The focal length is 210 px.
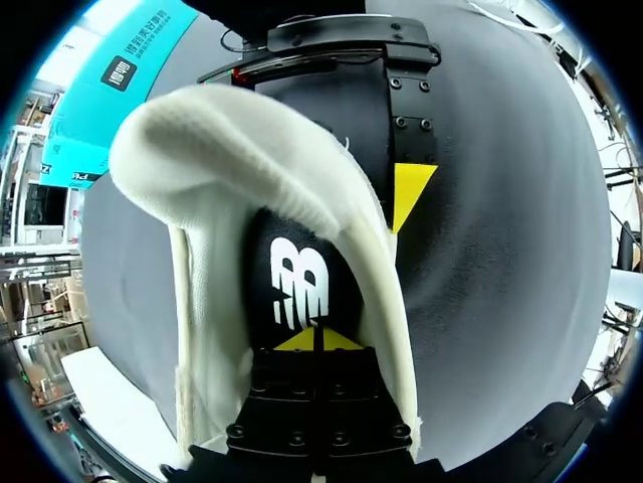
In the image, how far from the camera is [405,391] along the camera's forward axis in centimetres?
6.1

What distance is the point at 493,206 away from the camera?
107 millimetres

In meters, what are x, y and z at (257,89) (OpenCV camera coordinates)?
(-0.054, -0.137, 0.141)

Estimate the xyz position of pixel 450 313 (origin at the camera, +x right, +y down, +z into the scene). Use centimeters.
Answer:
(8.6, 4.4, 11.6)

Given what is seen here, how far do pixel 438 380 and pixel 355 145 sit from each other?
0.589 ft

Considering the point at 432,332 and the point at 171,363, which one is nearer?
the point at 432,332

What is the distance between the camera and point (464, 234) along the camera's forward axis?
0.114m

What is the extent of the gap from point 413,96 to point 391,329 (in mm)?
99

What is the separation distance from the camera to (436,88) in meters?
0.111

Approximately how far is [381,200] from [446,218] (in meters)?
0.044

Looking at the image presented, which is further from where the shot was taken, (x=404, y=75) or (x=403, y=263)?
(x=403, y=263)

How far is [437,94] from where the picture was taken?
0.112 metres

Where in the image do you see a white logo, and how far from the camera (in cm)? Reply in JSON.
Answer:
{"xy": [299, 292], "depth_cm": 10.1}

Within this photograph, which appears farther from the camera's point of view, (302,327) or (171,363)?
(171,363)

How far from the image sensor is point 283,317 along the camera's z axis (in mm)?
103

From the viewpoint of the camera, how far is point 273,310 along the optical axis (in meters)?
0.104

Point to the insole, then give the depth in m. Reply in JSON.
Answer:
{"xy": [292, 236], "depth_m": 0.099}

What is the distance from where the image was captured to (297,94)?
134 mm

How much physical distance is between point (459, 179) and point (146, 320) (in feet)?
1.111
